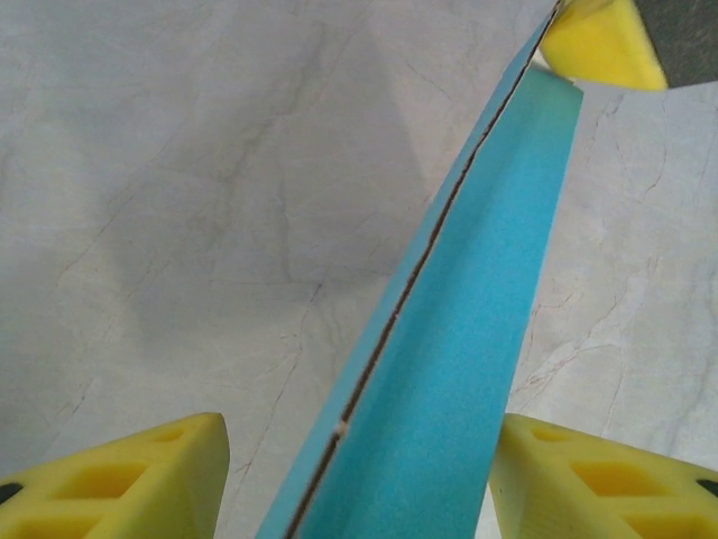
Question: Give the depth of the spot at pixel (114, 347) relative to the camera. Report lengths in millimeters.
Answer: 206 mm

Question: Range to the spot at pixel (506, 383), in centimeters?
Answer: 8.7 cm

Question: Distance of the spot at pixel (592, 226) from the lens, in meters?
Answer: 0.320 m

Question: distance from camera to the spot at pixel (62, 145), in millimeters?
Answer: 234 mm

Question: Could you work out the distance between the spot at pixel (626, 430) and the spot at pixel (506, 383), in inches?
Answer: 9.4 in

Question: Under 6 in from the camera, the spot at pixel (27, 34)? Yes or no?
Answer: no

